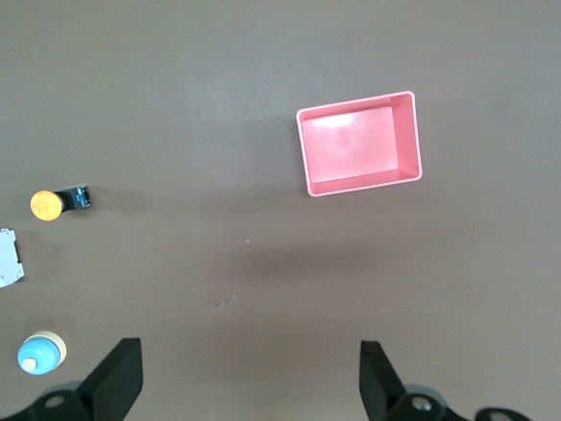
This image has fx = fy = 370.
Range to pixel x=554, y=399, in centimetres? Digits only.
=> 58.7
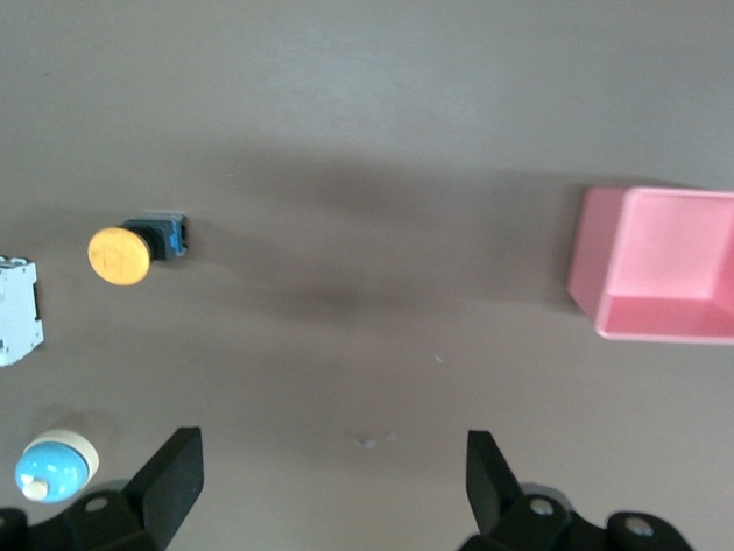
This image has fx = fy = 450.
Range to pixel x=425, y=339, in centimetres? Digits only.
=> 40.1
